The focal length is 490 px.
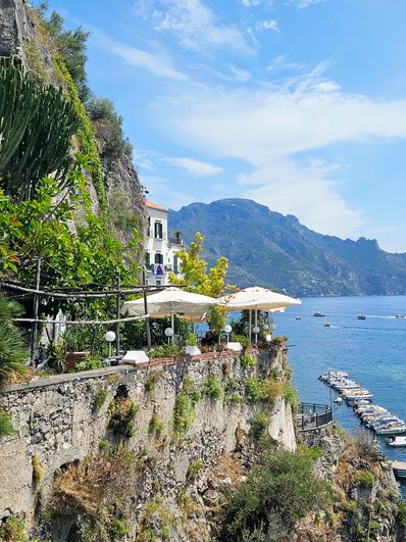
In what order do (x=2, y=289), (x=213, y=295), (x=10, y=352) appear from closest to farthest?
(x=10, y=352) < (x=2, y=289) < (x=213, y=295)

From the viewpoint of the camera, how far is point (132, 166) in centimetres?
4576

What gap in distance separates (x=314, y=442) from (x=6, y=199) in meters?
19.7

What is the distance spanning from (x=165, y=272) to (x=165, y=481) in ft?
124

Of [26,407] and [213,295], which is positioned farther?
[213,295]

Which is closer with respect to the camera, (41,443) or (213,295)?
(41,443)

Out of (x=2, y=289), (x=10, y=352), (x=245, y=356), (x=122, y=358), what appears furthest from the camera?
(x=245, y=356)

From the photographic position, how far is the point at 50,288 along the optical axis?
46.5 ft

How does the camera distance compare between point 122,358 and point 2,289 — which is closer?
point 2,289

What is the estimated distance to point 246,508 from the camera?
16147 millimetres

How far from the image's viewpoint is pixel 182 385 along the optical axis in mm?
15503

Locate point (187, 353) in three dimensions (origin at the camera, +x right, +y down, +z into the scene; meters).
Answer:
(-0.48, 2.62, 16.14)

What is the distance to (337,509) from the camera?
2288 cm

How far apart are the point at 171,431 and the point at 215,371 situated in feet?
10.3

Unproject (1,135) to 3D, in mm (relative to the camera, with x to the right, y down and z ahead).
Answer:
(-5513, -3751, 13838)

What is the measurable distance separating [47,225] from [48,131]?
357 cm

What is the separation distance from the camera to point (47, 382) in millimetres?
10701

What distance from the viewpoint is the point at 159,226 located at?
54.3 metres

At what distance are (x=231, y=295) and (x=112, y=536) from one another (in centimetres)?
1148

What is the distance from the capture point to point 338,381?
70.4 m

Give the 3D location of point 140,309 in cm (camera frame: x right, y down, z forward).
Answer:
(-221, 135, 1803)

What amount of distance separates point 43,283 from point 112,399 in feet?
13.3

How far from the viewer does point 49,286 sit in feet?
47.6
